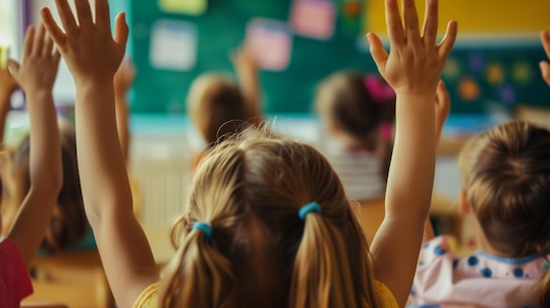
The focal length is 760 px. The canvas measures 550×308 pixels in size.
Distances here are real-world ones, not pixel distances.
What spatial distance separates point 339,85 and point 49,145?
5.98ft

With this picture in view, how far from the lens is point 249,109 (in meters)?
3.47

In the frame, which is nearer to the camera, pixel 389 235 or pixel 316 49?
pixel 389 235

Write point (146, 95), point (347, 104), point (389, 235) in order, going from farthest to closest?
point (146, 95) → point (347, 104) → point (389, 235)

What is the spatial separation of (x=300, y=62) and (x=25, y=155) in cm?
254

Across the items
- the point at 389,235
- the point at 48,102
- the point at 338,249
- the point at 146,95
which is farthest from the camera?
the point at 146,95

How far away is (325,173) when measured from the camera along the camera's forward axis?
1087mm

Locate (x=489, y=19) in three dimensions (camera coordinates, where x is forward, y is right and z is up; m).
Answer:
(4.71, 1.33, 0.84)

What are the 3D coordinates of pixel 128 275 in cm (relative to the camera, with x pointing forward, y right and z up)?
(116, -22, -19)

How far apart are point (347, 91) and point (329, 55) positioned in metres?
1.44

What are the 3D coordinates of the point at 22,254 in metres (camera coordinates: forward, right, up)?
(1.52, -0.50, -0.20)

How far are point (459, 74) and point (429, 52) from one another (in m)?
3.65

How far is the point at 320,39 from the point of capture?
4586 millimetres

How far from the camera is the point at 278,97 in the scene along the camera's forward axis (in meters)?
4.58

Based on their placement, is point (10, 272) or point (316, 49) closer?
point (10, 272)

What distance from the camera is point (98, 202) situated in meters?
1.19

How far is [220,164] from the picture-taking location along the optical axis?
3.51 ft

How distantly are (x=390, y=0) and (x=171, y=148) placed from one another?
3279mm

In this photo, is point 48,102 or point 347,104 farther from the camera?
point 347,104

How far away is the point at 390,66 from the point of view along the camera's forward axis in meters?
1.25

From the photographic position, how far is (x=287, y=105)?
15.1ft

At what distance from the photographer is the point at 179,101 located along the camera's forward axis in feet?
14.6

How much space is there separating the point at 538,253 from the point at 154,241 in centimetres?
139
